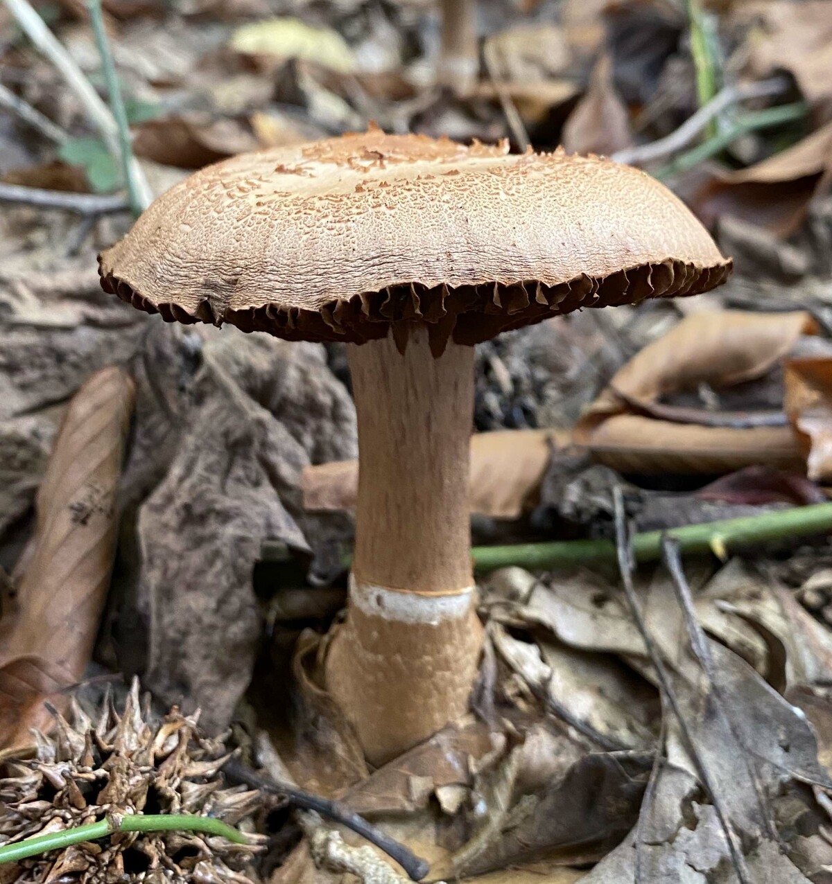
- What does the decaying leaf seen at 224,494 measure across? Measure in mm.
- 37 millimeters.
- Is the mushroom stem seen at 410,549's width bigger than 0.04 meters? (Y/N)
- N.
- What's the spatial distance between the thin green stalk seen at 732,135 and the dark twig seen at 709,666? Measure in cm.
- 17.0 centimeters.
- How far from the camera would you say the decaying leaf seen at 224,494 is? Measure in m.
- 0.187 meters.
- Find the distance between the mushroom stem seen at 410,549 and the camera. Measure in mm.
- 168 millimeters.
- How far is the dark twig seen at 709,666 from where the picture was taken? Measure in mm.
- 171 millimeters.
